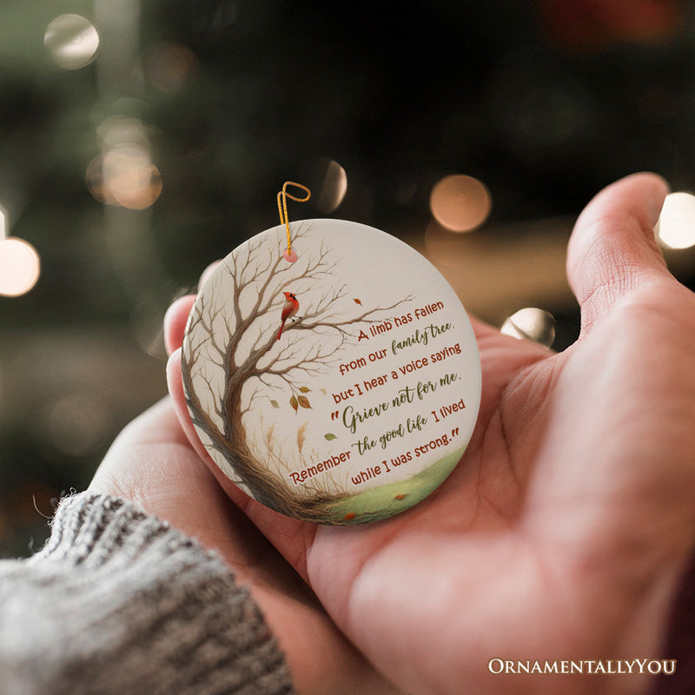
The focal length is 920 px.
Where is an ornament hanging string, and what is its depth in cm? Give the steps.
Location: (284, 214)
Edges: (287, 261), (290, 181)
Span in the image = √((290 − 287)² + (261 − 181)²) = 80 px
Real span ≈ 2.0 cm
Depth = focal length × real span / span in the image = 920 × 2.0 / 80 = 23.0 cm
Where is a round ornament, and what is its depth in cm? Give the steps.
Location: (330, 371)
Edges: (239, 248), (424, 496)
Span in the image = √((424 − 239)² + (496 − 248)²) = 309 px
Real span ≈ 7.1 cm
Depth = focal length × real span / span in the image = 920 × 7.1 / 309 = 21.1 cm
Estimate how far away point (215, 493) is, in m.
0.23
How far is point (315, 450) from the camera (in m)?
0.21
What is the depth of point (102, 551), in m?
0.20
